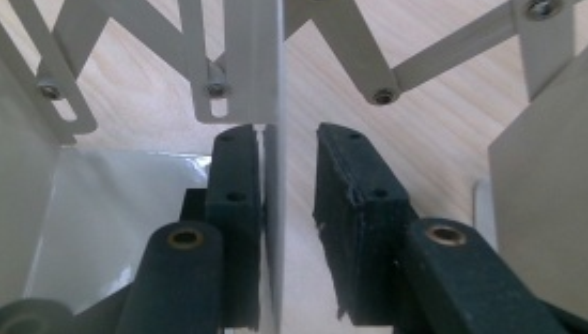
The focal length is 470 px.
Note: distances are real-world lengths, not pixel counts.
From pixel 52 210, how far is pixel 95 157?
0.030m

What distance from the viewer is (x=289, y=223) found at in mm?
203

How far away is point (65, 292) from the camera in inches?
7.20

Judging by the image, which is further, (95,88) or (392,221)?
(95,88)

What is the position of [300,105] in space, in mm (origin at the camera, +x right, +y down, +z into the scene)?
(3, -30, 228)

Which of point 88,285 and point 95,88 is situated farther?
point 95,88

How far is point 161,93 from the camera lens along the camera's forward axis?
225 millimetres

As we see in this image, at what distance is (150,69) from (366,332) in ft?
0.519

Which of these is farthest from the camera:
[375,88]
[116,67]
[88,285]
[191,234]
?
[116,67]

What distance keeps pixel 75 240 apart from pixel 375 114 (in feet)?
0.487

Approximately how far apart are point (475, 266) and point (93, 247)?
16.6cm

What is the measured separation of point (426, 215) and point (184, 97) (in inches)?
4.90

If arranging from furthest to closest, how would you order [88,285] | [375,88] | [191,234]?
[88,285] → [375,88] → [191,234]

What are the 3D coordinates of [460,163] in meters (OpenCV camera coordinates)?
(0.076, -0.002, 0.223)

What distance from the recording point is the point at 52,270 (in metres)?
0.185

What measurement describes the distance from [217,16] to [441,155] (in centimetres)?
13.7

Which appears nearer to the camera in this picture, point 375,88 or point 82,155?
point 375,88

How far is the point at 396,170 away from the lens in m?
0.218

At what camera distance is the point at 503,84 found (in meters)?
0.245

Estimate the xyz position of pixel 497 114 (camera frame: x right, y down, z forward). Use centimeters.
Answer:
(9.8, -2.6, 23.6)

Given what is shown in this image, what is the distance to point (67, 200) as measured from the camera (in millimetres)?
196

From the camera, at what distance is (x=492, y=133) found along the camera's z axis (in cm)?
23.1

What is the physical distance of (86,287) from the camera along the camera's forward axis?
184 millimetres
